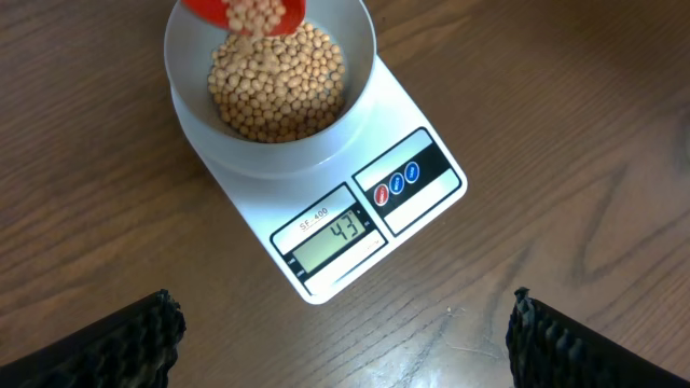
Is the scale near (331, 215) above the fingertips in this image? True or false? True.
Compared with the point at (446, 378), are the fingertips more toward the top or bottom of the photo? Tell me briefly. The fingertips are nearer the top of the photo than the point at (446, 378).
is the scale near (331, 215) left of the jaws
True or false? true
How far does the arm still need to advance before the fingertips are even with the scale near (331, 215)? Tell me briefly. 15 cm from the fingertips.
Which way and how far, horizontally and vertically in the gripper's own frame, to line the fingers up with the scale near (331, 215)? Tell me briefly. Go 1 cm left and 5 cm down.
